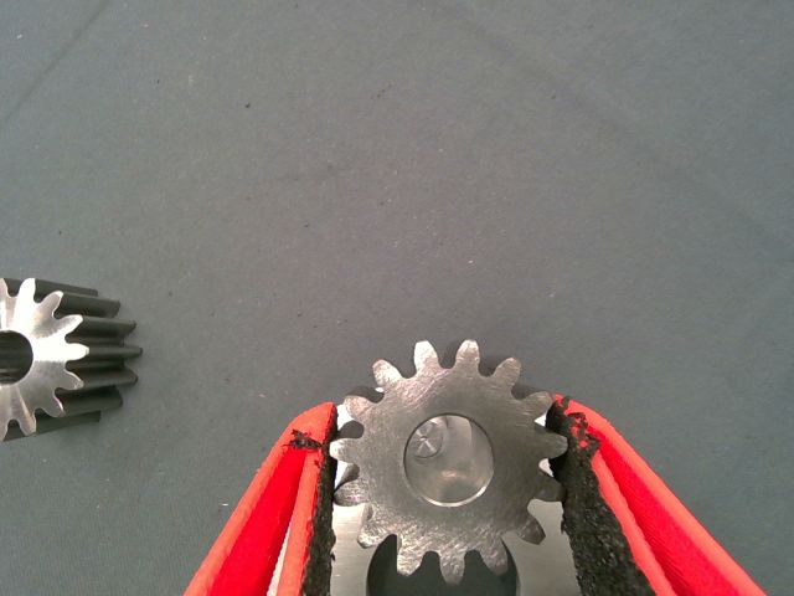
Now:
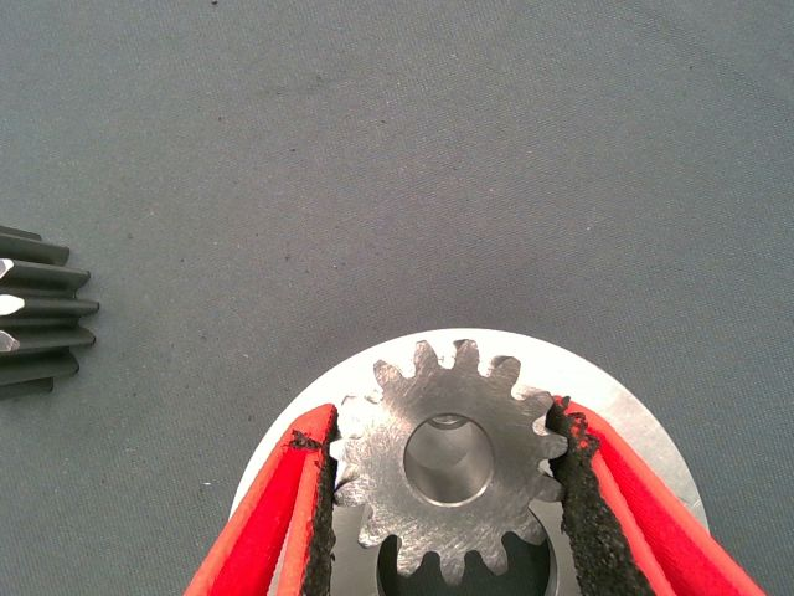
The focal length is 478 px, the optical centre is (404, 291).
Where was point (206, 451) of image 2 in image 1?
[225, 476]
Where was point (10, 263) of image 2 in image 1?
[80, 319]
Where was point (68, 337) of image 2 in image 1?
[117, 377]
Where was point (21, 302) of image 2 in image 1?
[87, 349]
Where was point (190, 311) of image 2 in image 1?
[217, 357]
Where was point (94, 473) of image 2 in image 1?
[130, 493]
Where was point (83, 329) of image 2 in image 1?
[128, 370]
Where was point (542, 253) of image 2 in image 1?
[512, 316]
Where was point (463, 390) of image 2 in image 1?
moved
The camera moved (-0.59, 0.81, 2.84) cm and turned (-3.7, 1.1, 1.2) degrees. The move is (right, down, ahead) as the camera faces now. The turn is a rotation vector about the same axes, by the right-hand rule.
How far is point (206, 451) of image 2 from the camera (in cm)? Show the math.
Same point in image 1: (225, 476)
Lens distortion: small
With the camera's turn undone = (225, 476) rotated by (3.7, -1.1, -1.2) degrees = (222, 446)
Disparity in x = 222 - 206 = 16 px
Pixels from centre = 222 - 404 = -182 px
Depth = (focal length × move right - pixels from centre × move ahead) / disparity = (478 × (-0.59) - (-182) × 2.84) / 16 = (-282.02 - (-516.88)) / 16 = 234.86 / 16 = 14.7 cm
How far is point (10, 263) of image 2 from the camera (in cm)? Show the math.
Same point in image 1: (80, 319)
Lens distortion: small
With the camera's turn undone = (80, 319) rotated by (3.7, -1.1, -1.2) degrees = (67, 295)
Disparity in x = 67 - 10 = 57 px
Pixels from centre = 67 - 404 = -337 px
Depth = (focal length × move right - pixels from centre × move ahead) / disparity = (478 × (-0.59) - (-337) × 2.84) / 57 = (-282.02 - (-957.08)) / 57 = 675.06 / 57 = 11.8 cm
